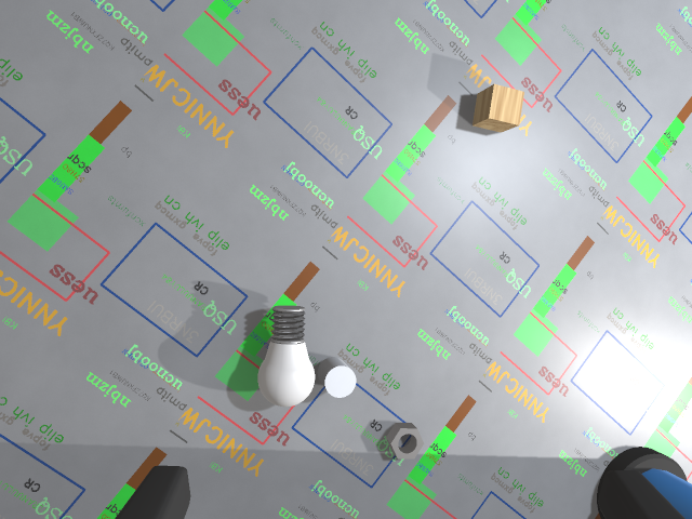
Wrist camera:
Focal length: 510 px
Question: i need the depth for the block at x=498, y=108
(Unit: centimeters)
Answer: Somewhere near 41.4 centimeters.

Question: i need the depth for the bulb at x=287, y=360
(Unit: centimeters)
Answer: Somewhere near 37.1 centimeters.

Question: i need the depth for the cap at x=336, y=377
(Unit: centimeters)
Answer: Somewhere near 38.7 centimeters.

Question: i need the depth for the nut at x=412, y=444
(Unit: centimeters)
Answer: Somewhere near 43.0 centimeters.

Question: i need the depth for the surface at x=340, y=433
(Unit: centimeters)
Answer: Somewhere near 42.1 centimeters.

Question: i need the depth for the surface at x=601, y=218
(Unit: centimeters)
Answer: Somewhere near 47.4 centimeters.

